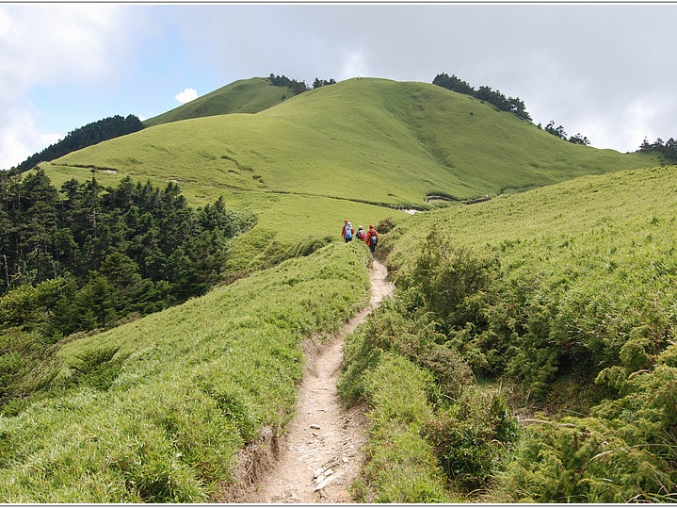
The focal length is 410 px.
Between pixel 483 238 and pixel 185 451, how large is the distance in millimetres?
19886

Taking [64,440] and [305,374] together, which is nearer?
[64,440]

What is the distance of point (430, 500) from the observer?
6502 mm

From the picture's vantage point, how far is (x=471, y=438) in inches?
300

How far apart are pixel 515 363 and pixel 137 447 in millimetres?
8161

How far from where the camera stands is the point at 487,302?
12.5m

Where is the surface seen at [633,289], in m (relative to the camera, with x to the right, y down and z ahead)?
(6.51, 0.79, 9.22)

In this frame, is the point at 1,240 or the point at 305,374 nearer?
the point at 305,374

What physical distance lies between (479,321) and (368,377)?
3984mm

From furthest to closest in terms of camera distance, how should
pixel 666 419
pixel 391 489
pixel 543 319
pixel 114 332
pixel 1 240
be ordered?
1. pixel 1 240
2. pixel 114 332
3. pixel 543 319
4. pixel 391 489
5. pixel 666 419

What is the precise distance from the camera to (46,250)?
220 feet

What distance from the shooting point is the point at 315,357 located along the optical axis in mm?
15018

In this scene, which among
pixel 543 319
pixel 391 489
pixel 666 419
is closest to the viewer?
pixel 666 419

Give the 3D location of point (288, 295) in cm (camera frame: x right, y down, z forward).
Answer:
(-235, 196, 1934)

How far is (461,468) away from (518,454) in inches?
39.4

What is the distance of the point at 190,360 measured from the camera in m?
12.5

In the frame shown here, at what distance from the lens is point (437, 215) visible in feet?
157

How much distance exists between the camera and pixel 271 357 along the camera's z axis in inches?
487

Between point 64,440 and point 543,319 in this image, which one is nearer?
point 64,440

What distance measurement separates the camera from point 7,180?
67.2m

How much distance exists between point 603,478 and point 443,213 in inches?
1755

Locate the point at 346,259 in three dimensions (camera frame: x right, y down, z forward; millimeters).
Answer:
(544, 377, 26842)

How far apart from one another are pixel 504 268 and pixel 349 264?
1263 cm
